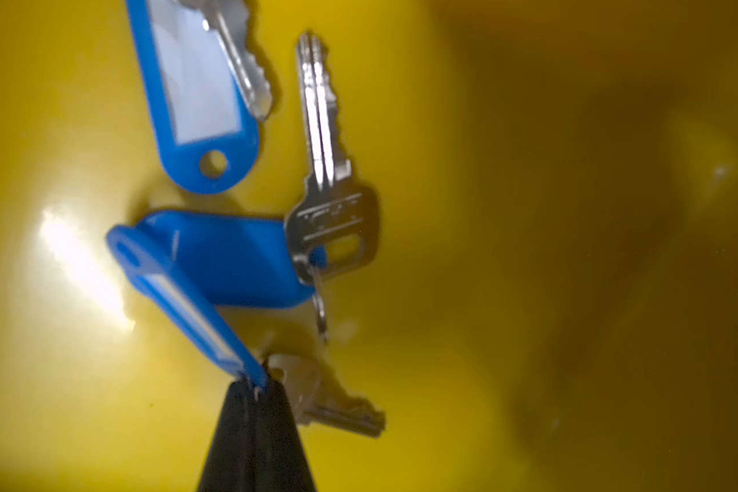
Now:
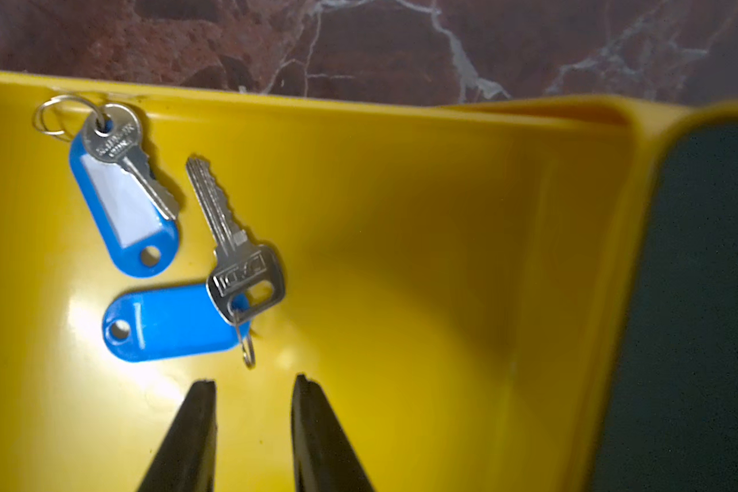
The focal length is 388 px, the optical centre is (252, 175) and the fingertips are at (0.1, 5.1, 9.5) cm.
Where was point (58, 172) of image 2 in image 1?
out of view
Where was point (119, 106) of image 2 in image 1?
out of view
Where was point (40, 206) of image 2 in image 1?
[54, 39]
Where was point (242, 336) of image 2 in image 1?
[308, 295]
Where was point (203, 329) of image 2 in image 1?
[263, 277]
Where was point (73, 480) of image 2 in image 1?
[42, 425]
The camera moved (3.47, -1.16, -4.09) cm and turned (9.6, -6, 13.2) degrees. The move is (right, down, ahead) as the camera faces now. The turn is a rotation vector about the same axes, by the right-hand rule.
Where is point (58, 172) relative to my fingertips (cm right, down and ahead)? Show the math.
Match in image 1: out of view, so can't triangulate
Depth by eye ≈ 12.4 cm
Right of the camera = (x − centre x) × depth ÷ focal length = (58 − 252) × 12.4 ÷ 388 = -6.2 cm
Down from the camera = (y − centre y) × depth ÷ focal length = (172 − 175) × 12.4 ÷ 388 = -0.1 cm
From the fingertips = (right, down, depth) − fingertips = (-6.2, -0.1, 12.4) − (0.1, 5.1, 9.5) = (-6.3, -5.2, 2.9) cm
If I closed now, would that point be between the fingertips? no
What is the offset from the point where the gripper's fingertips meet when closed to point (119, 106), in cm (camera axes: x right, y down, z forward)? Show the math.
Match in image 1: out of view, so can't triangulate
Depth by eye ≈ 11.8 cm
Right of the camera = (x − centre x) × depth ÷ focal length = (119 − 252) × 11.8 ÷ 388 = -4.0 cm
Down from the camera = (y − centre y) × depth ÷ focal length = (106 − 175) × 11.8 ÷ 388 = -2.1 cm
From the fingertips = (right, down, depth) − fingertips = (-4.0, -2.1, 11.8) − (0.1, 5.1, 9.5) = (-4.1, -7.2, 2.3) cm
If I closed now, would that point be between the fingertips? no
